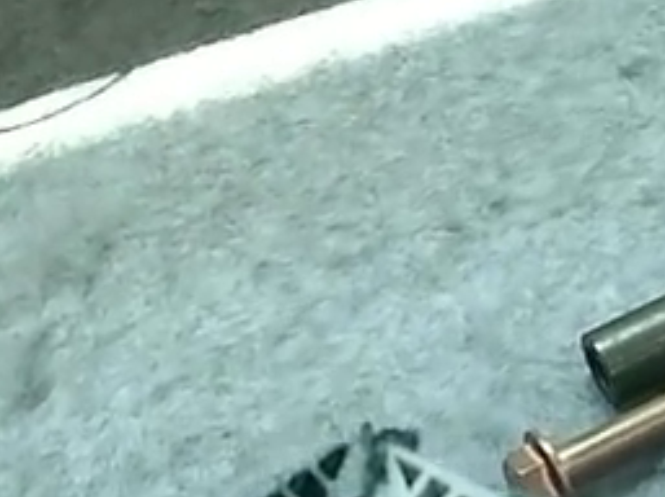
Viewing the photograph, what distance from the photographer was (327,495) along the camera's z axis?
123 millimetres

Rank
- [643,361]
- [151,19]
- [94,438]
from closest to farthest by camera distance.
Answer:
[643,361], [94,438], [151,19]

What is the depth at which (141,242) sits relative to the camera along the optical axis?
13.49 inches

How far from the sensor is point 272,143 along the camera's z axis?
1.177ft

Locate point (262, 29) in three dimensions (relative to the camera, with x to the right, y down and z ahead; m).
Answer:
(-0.023, -0.074, 0.401)

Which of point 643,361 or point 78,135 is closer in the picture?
point 643,361

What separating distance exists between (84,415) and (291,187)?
3.48 inches

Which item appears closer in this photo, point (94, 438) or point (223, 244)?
point (94, 438)

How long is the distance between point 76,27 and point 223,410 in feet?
0.65

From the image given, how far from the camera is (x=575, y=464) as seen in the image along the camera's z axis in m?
0.24

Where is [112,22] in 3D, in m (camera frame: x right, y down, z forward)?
(-0.078, -0.081, 0.430)

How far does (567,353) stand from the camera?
0.28 metres

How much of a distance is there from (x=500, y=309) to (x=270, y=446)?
0.07 meters

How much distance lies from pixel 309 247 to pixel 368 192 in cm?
2.5

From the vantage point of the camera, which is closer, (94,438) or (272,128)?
(94,438)

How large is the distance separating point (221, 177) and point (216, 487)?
109 millimetres

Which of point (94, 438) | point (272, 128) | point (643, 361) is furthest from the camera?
point (272, 128)

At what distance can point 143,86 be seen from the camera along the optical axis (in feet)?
1.30

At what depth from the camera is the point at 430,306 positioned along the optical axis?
0.30m

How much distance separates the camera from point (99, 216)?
356mm

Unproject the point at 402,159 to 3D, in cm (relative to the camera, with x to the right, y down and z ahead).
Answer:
(2.0, -2.6, 33.8)

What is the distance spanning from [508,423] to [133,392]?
99 mm

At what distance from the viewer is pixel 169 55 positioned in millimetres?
405
